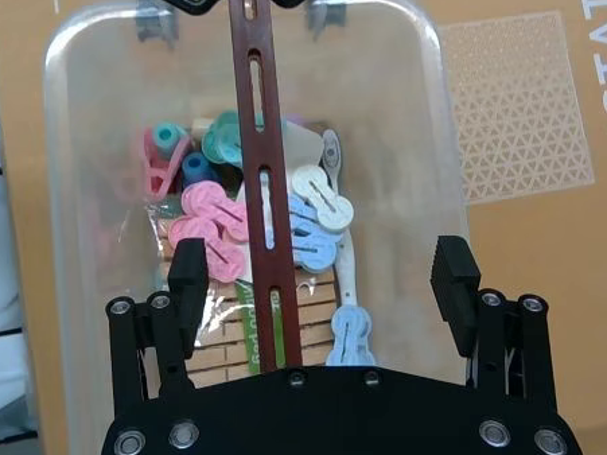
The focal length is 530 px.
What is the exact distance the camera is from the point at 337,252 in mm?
361

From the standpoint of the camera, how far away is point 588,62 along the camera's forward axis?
0.442 metres

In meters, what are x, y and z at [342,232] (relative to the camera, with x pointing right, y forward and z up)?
(0.027, 0.366, -0.003)

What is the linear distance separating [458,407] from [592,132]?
0.400m

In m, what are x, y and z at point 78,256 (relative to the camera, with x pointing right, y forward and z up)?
(-0.100, 0.233, -0.013)

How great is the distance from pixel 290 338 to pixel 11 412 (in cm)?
61.8

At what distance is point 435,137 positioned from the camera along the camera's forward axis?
0.257 meters

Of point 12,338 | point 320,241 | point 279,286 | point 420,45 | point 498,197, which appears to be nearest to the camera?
point 279,286

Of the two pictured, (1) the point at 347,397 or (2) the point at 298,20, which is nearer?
(1) the point at 347,397

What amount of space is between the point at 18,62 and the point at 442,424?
1.335 feet

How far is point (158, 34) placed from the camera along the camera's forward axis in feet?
0.861

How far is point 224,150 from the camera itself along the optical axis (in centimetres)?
35.3

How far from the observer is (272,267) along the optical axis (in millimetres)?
226

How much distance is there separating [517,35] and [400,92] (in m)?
0.201

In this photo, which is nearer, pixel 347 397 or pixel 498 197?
pixel 347 397

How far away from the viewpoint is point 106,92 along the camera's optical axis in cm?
28.5

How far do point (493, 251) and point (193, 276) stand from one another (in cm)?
32.2

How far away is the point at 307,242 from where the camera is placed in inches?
14.14

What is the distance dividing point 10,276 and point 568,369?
51.8cm

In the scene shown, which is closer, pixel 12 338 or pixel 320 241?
pixel 320 241

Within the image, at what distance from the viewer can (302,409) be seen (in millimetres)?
118

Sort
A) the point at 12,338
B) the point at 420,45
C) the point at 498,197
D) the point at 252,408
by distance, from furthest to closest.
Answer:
1. the point at 12,338
2. the point at 498,197
3. the point at 420,45
4. the point at 252,408

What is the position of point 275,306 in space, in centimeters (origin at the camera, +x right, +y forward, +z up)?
(-1.2, 22.7, -3.3)
